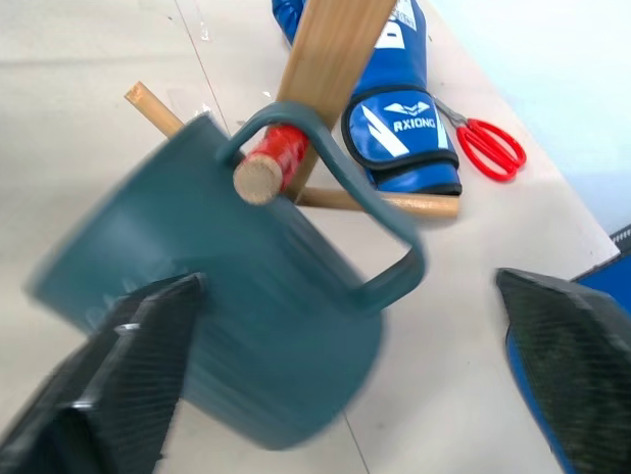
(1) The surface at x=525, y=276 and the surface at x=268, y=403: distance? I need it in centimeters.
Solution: 8.0 centimeters
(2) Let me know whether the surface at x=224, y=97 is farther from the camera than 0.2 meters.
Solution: yes
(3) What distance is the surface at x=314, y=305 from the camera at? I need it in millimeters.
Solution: 123 millimeters
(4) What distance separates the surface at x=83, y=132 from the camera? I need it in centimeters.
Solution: 27.5 centimeters
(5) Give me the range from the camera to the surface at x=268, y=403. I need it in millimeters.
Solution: 121 millimeters
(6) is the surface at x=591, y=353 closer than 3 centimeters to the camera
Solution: no
